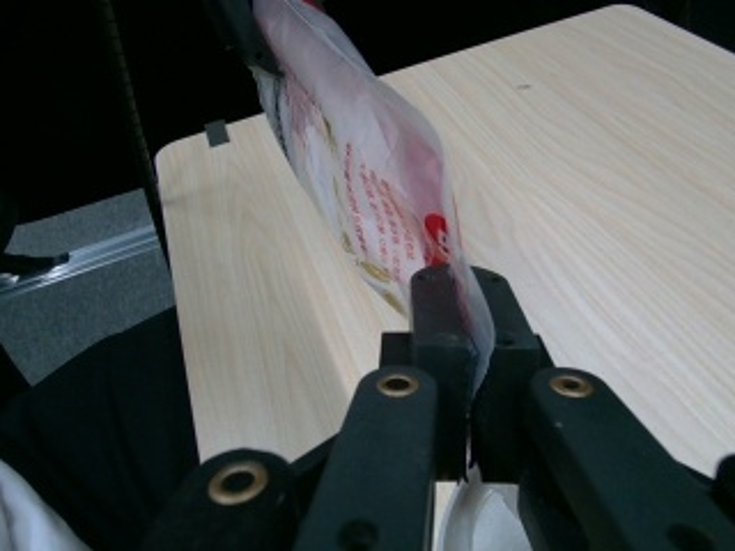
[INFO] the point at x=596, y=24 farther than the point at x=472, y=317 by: 481 mm
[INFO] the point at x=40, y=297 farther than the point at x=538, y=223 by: 940 mm
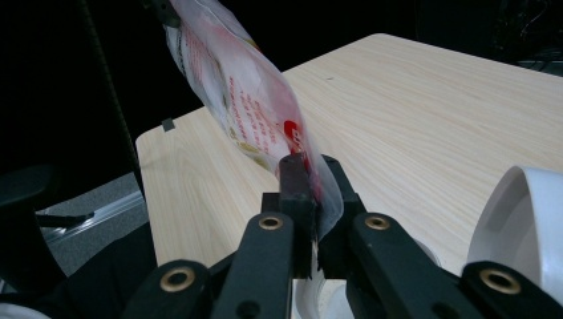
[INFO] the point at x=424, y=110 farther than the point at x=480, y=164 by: 93 mm
